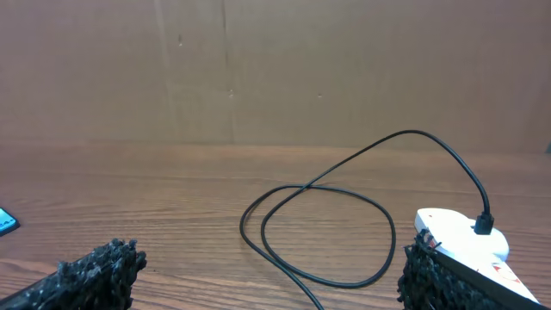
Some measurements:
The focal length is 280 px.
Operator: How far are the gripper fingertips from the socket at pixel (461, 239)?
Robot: 10.8 inches
